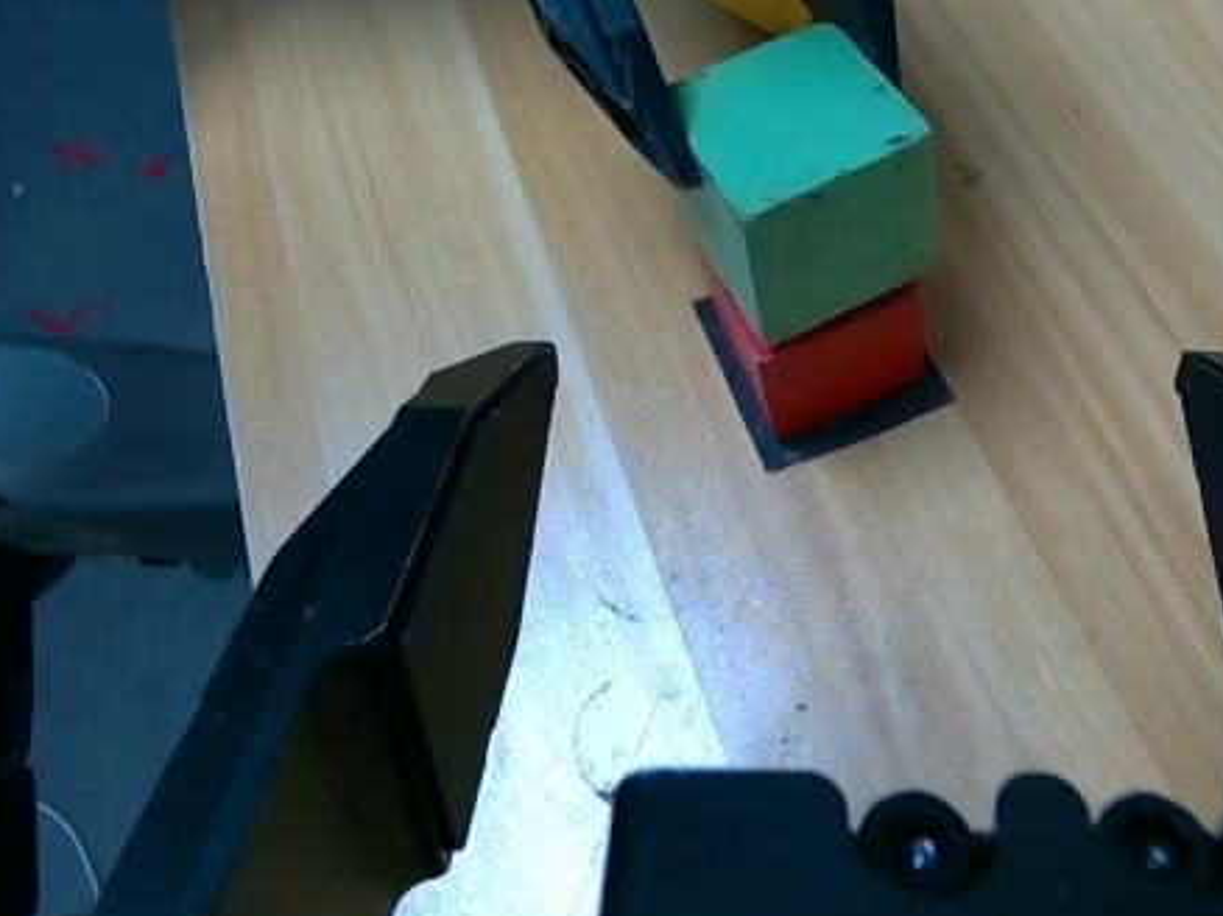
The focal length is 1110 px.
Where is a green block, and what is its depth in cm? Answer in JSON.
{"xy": [811, 208], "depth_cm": 20.2}
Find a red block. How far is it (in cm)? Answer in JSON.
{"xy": [850, 361], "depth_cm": 25.2}
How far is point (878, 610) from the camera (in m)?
0.243
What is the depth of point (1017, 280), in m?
0.284
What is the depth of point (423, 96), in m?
0.339
